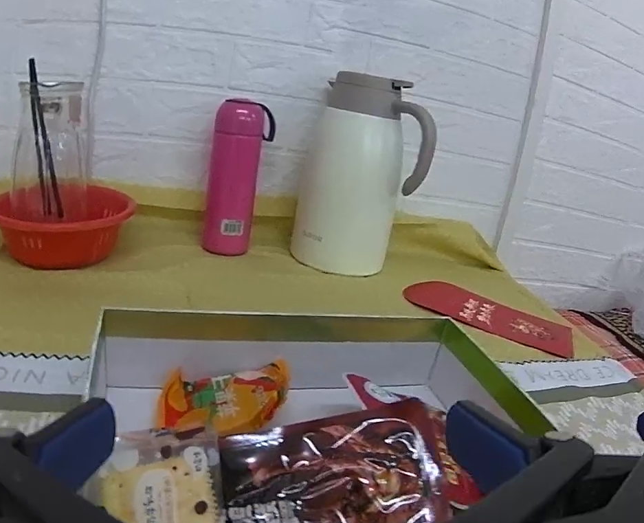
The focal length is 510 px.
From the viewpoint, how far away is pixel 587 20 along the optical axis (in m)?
0.76

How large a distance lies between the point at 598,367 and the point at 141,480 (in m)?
0.53

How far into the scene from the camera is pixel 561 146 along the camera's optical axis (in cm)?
84.1

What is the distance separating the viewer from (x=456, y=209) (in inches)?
32.89

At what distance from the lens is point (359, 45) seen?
0.69 meters

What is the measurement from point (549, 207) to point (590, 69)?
0.27 m

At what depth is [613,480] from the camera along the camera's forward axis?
80 mm

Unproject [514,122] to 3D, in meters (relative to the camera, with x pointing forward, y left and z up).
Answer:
(0.804, -0.328, 0.235)

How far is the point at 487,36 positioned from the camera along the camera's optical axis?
734mm

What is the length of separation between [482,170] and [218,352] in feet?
2.00

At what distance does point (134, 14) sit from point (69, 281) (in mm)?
363

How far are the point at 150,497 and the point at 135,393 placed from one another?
0.16 metres

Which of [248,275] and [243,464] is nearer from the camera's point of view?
[243,464]

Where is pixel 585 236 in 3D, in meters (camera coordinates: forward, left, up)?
(0.935, -0.531, 0.053)

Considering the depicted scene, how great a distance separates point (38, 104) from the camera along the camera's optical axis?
18.79 inches

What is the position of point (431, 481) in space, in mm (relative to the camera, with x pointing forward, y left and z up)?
(259, -62, -120)

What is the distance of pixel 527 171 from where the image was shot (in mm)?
838

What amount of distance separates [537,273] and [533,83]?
1.190 ft

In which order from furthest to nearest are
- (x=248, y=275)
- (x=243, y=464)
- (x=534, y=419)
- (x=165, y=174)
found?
(x=165, y=174)
(x=248, y=275)
(x=534, y=419)
(x=243, y=464)

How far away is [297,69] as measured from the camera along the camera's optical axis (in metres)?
0.68

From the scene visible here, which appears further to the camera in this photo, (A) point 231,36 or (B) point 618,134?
(B) point 618,134

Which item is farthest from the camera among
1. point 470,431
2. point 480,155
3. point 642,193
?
point 642,193

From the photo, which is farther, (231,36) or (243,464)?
(231,36)
